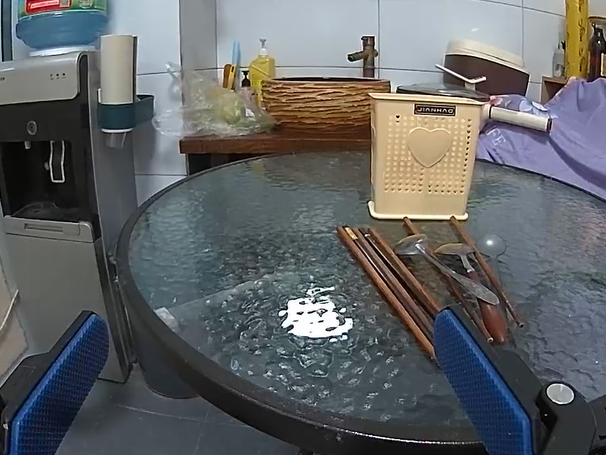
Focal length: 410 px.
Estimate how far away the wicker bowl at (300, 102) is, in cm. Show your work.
True size ≈ 13.4 cm
Edges: (326, 77), (326, 127)
Size in the image = 127 − 77 = 50 px
Depth = focal length × true size / size in the image = 410 × 13.4 / 50 = 109.9 cm
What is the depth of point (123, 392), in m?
1.07
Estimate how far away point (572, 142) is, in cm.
83.9
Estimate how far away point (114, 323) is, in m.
1.04
